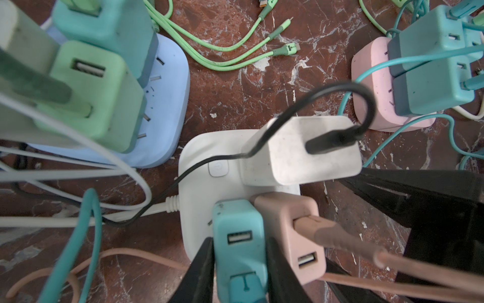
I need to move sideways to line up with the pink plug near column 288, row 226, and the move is 2.5 cm right.
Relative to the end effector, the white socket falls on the left.
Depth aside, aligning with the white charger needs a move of 3.0 cm right and 4.9 cm up.
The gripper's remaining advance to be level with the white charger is 1.3 cm.
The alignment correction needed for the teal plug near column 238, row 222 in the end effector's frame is 0.0 cm left and 2.0 cm up.
